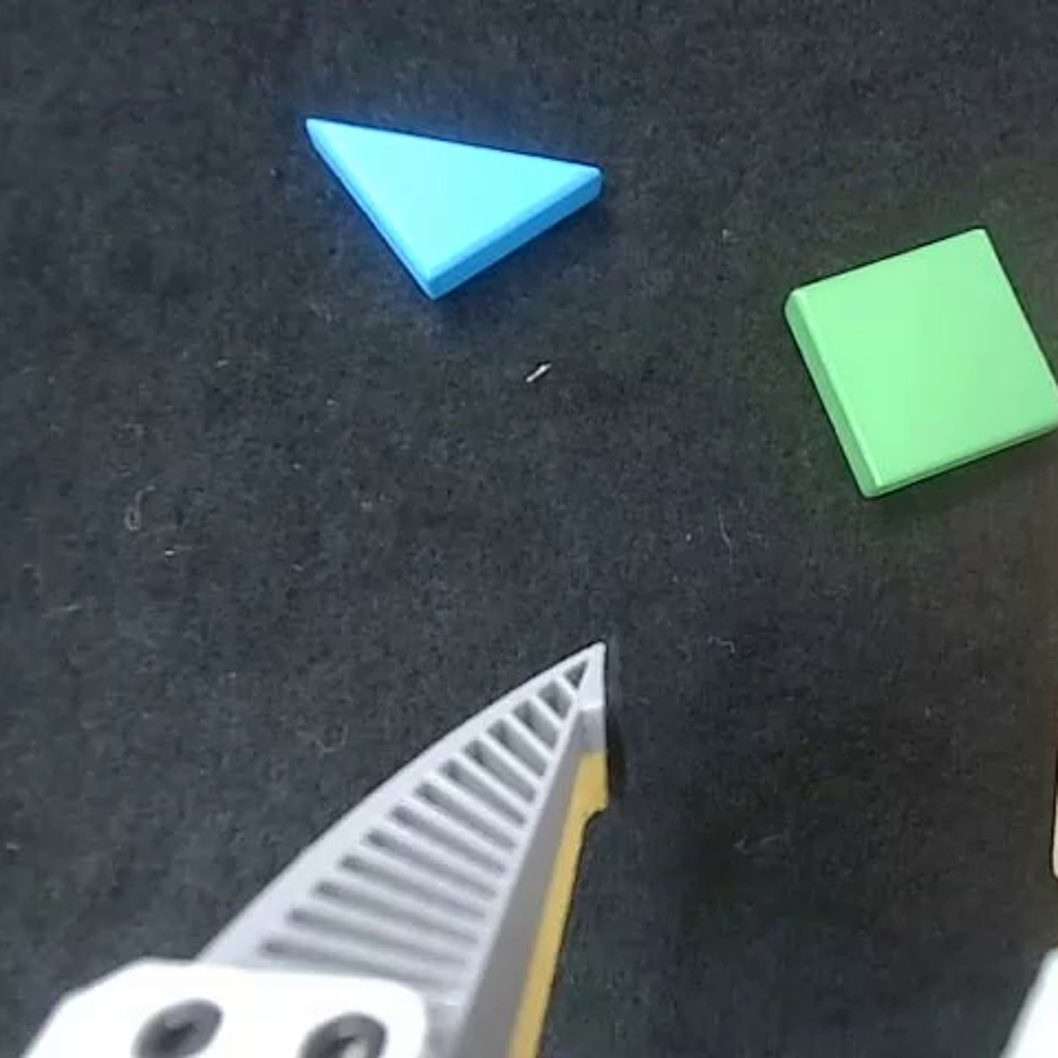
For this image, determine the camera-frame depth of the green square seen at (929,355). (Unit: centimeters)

16.1cm.

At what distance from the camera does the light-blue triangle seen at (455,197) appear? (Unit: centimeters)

16.2cm.

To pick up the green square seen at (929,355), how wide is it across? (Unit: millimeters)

36mm.

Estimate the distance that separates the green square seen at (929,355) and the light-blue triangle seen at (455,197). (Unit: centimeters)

8.0cm.

